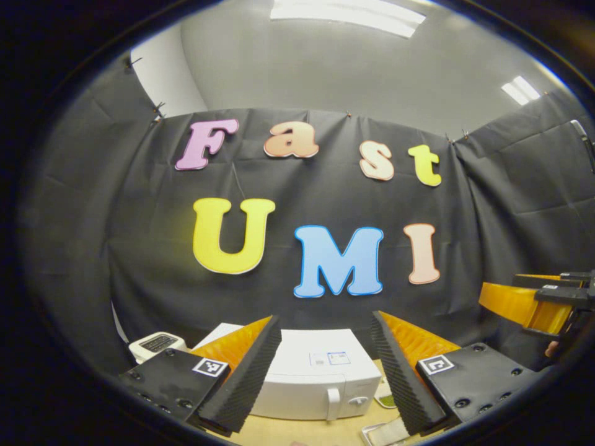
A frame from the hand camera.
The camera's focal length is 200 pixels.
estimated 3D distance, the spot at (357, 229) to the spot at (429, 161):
65 centimetres.
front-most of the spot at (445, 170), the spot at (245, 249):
The spot at (245, 249).
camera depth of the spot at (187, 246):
74 centimetres.
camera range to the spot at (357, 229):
81 centimetres.
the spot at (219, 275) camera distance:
72 centimetres.
